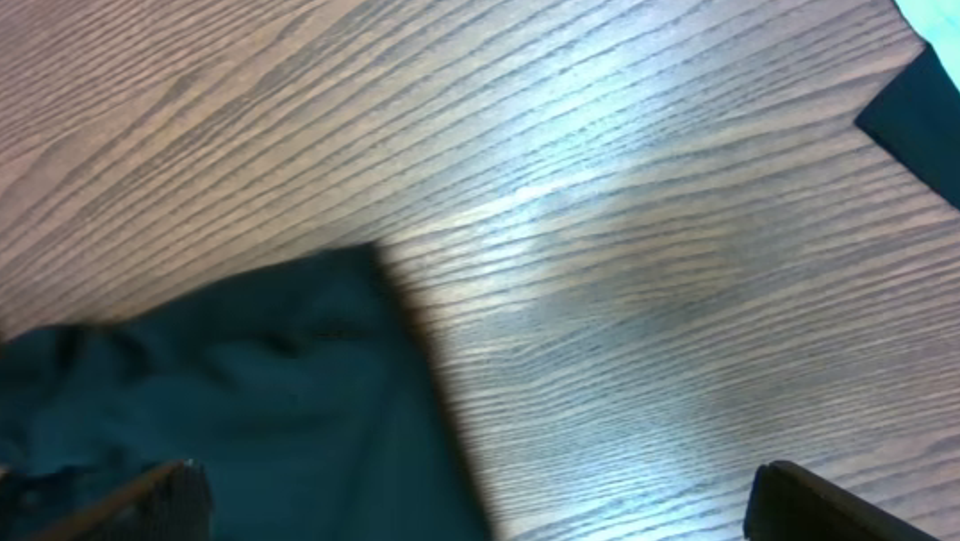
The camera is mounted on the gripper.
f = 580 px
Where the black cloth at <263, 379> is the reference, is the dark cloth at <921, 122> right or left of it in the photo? right
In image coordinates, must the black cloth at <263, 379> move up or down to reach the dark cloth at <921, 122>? up
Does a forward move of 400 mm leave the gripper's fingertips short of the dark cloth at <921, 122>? no
